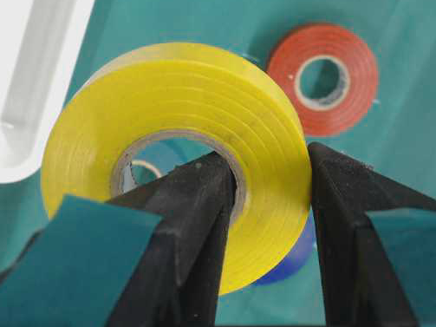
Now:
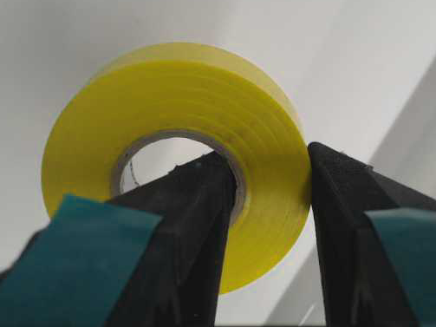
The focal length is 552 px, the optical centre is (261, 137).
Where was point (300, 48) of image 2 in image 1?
out of view
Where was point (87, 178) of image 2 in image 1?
moved
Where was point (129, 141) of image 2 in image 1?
moved
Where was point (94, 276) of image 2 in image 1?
on the gripper
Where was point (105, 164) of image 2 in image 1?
moved
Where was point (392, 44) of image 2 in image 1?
out of view
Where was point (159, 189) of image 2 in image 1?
on the gripper
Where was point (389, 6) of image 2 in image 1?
out of view
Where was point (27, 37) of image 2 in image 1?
out of view
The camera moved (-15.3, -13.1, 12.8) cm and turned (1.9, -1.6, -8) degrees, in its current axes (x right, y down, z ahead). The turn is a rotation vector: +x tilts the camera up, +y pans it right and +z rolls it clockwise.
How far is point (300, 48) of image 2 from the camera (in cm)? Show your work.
In image 1: out of view, so can't triangulate
Depth ~ 20.9 cm
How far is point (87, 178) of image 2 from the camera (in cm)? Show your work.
In image 1: it moved, so can't triangulate
Depth ~ 13.1 cm
